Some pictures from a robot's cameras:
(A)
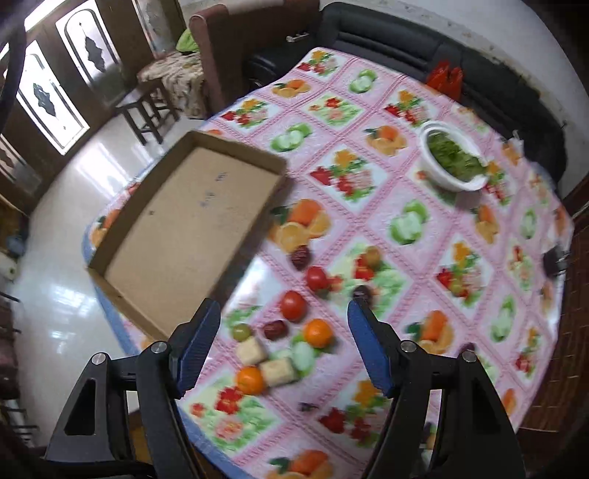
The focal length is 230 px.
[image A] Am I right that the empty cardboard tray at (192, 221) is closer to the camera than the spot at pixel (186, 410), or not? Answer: no
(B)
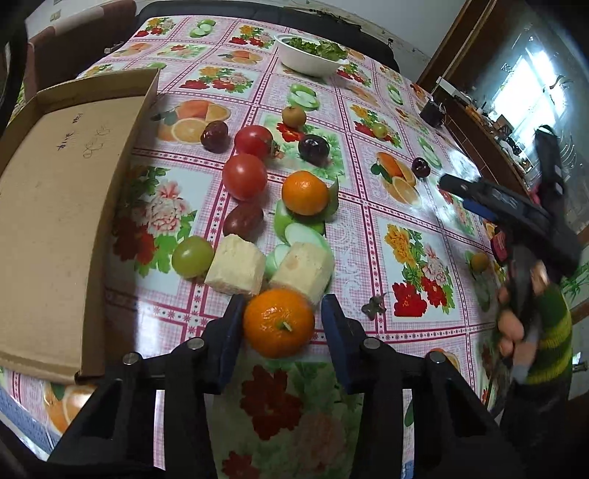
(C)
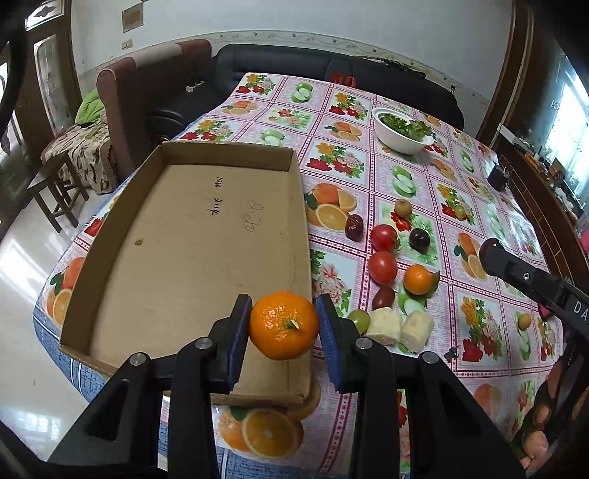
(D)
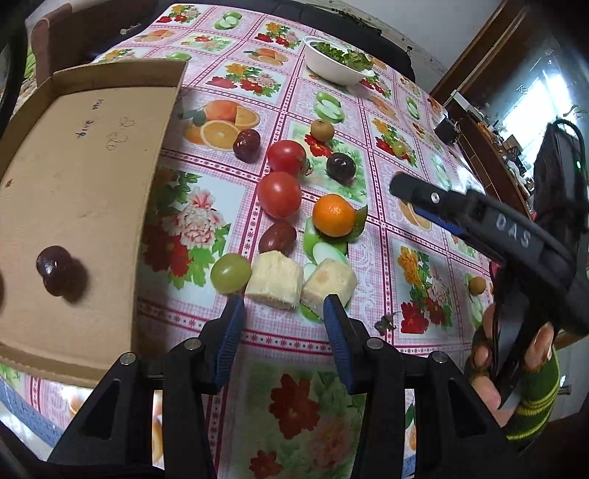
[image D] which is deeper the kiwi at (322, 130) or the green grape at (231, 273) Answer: the kiwi
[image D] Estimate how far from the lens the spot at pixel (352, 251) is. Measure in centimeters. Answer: 18.3 centimetres
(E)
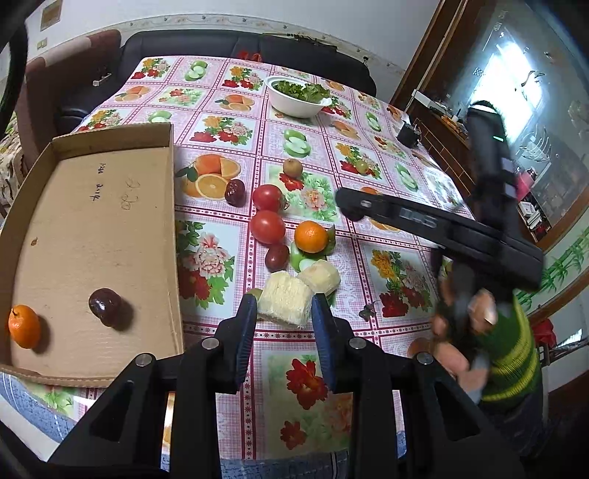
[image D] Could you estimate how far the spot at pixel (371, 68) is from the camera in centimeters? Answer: 31.9 centimetres
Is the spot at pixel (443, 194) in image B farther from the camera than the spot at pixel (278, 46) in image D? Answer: no
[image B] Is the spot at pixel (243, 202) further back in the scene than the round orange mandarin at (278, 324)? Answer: yes
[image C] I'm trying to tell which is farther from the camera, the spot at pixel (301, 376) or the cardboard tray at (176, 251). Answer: the cardboard tray at (176, 251)
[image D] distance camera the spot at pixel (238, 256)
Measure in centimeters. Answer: 13.0 centimetres
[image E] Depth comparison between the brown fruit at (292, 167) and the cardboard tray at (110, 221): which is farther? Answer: the brown fruit
